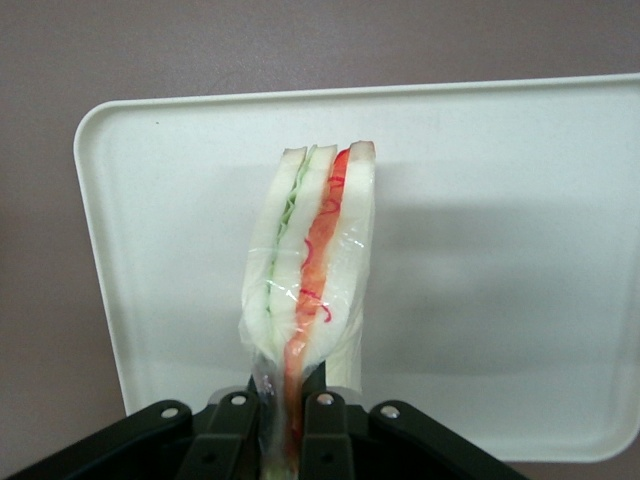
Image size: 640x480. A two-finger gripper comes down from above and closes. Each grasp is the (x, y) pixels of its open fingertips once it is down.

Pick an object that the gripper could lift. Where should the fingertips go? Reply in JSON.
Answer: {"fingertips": [[91, 274], [125, 274]]}

